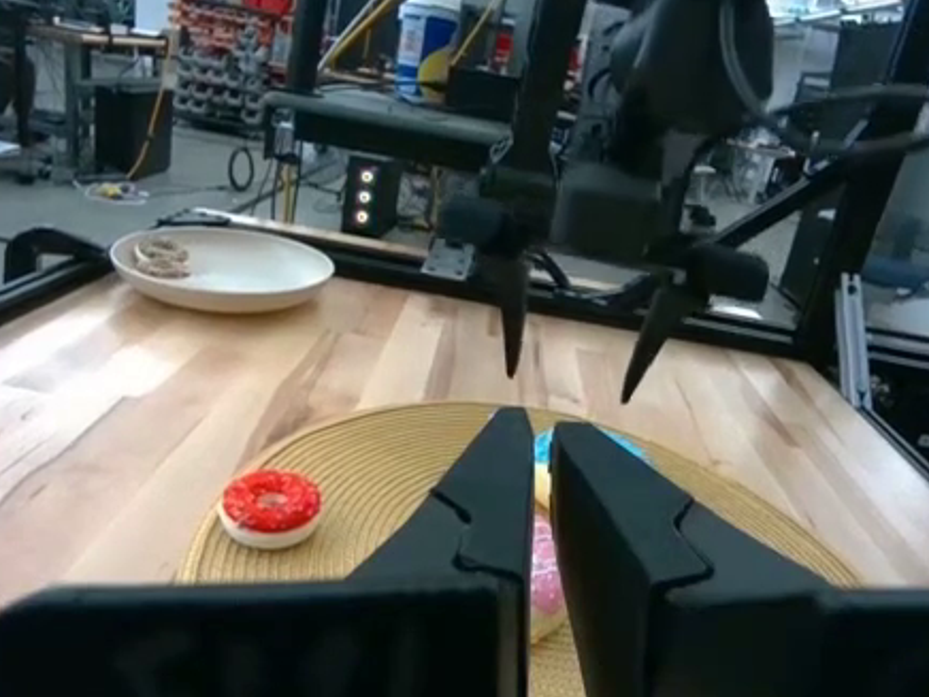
Sorting the image centre and the white plate located at [258, 273] by x descending, which comes first, the object or the centre?
the centre
Which image direction, left or right, takes a centred tool toward the red donut located at [273, 499]?
left
